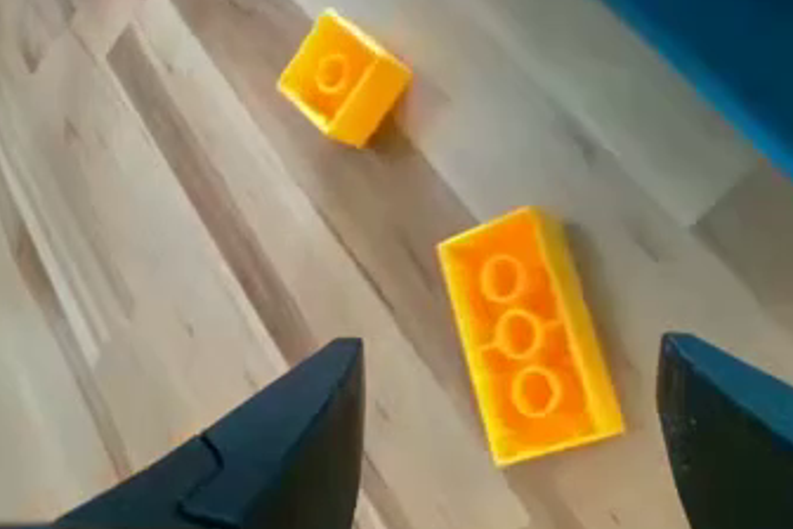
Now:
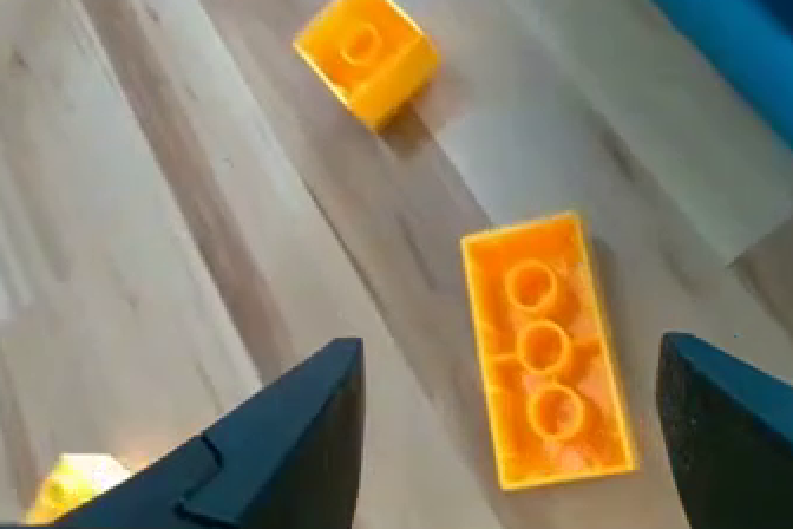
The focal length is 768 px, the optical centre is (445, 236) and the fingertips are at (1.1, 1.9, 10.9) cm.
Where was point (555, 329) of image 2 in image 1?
[526, 316]
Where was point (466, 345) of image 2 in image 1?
[455, 339]
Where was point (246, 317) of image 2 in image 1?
[281, 332]
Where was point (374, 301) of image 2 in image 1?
[384, 305]
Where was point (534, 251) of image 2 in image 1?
[501, 246]
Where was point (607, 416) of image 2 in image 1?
[584, 390]
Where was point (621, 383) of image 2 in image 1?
[599, 358]
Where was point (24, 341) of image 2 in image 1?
[111, 372]
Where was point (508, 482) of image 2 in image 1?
[501, 459]
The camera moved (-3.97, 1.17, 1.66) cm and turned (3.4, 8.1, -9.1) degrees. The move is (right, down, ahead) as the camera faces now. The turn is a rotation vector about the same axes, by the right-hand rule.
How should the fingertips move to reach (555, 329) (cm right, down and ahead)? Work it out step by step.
In image 1: (526, 316)
Lens distortion: small
Without the rotation = (526, 316) rotated by (-3.4, -8.1, 9.1) degrees = (400, 365)
Shift in x = 400 - 555 = -155 px
Pixels from centre = 400 - 445 = -45 px
Depth = (focal length * move right - pixels from centre * move ahead) / shift = (768 * (-3.97) - (-45) * 1.66) / (-155) = (-3048.96 - (-74.7)) / (-155) = -2974.26 / (-155) = 19.2 cm
Right of the camera = (x - centre x) * depth / focal length = (555 - 445) * 19.2 / 768 = 2.8 cm
Down from the camera = (y - centre y) * depth / focal length = (329 - 236) * 19.2 / 768 = 2.3 cm
Offset = (right, down, depth) - fingertips = (2.8, 2.3, 19.2) - (1.1, 1.9, 10.9) = (1.7, 0.4, 8.3) cm
Between the fingers? no
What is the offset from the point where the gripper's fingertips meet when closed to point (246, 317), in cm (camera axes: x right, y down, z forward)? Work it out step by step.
In image 1: (281, 332)
Lens distortion: small
Without the rotation = (281, 332) rotated by (-3.4, -8.1, 9.1) degrees = (144, 346)
Shift in x = 144 - 246 = -102 px
Pixels from centre = 144 - 445 = -301 px
Depth = (focal length * move right - pixels from centre * move ahead) / shift = (768 * (-3.97) - (-301) * 1.66) / (-102) = (-3048.96 - (-499.66)) / (-102) = -2549.3 / (-102) = 25.0 cm
Right of the camera = (x - centre x) * depth / focal length = (246 - 445) * 25.0 / 768 = -6.5 cm
Down from the camera = (y - centre y) * depth / focal length = (317 - 236) * 25.0 / 768 = 2.6 cm
Offset = (right, down, depth) - fingertips = (-6.5, 2.6, 25.0) - (1.1, 1.9, 10.9) = (-7.6, 0.7, 14.1) cm
Between the fingers? no
